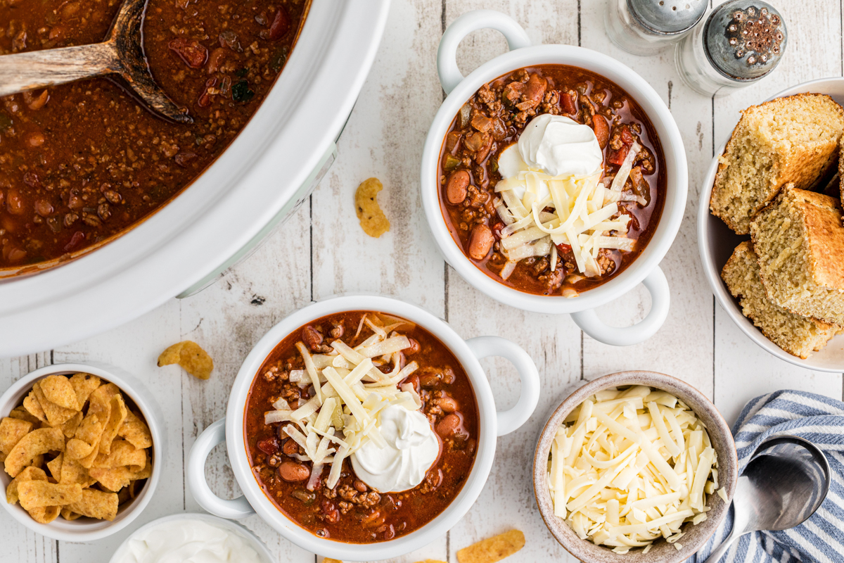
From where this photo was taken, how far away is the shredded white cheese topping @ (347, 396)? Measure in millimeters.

420 mm.

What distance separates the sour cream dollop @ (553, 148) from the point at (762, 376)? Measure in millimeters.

192 mm.

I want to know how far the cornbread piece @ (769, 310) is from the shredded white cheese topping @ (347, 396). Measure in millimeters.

219 mm.

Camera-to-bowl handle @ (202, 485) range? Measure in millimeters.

426 mm.

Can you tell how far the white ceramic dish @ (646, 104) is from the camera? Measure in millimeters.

423 mm.

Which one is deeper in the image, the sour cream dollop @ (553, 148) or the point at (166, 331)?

The point at (166, 331).

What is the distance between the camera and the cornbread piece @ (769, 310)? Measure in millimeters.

451 mm.

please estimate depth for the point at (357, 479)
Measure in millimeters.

438 mm.

